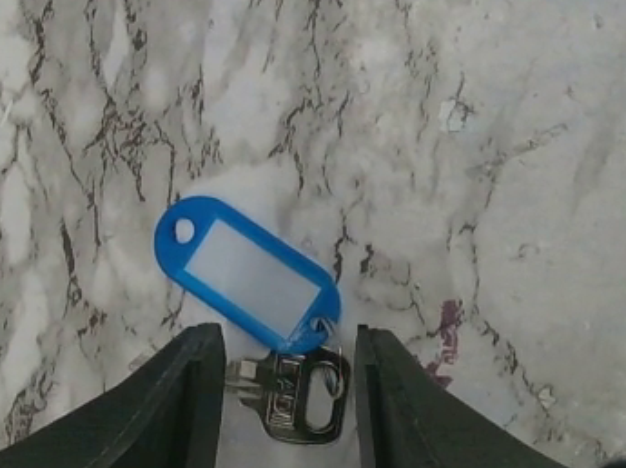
Which direction of camera yaw, left or right, would take the blue tag at (211, 249) farther from the middle of the image?
Right
Going by the picture, should the blue tag at (211, 249) be shifted right or left to make it less off-centre?
Right
